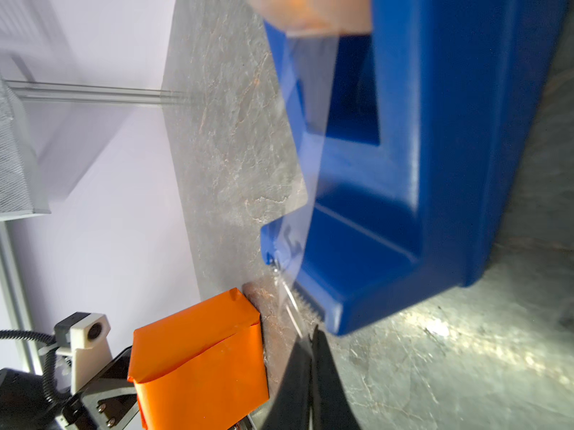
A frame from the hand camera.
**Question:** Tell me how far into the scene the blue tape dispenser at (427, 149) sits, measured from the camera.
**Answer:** 4.7 centimeters

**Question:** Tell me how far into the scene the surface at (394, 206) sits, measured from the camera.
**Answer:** 5.9 centimeters

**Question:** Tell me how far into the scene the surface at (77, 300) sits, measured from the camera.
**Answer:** 70.8 centimeters

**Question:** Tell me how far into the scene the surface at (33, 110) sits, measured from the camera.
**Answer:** 66.5 centimeters

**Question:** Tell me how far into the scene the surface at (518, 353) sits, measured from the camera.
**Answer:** 8.0 centimeters

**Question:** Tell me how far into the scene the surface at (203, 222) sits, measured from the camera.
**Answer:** 53.4 centimeters

